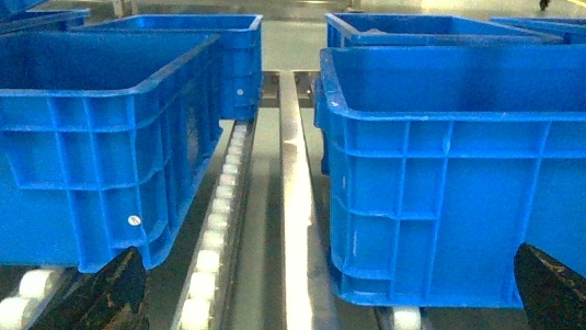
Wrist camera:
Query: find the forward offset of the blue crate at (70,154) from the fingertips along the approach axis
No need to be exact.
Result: Around 222 mm forward.
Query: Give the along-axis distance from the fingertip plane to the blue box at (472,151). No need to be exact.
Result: Approximately 185 mm.
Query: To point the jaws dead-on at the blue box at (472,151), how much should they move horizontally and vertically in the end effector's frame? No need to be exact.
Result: Go 113 mm right and 74 mm down.
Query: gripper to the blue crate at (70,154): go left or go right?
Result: Left for the blue crate at (70,154).
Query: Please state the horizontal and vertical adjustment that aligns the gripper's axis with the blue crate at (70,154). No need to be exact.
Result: You'd move 177 mm left and 96 mm down.
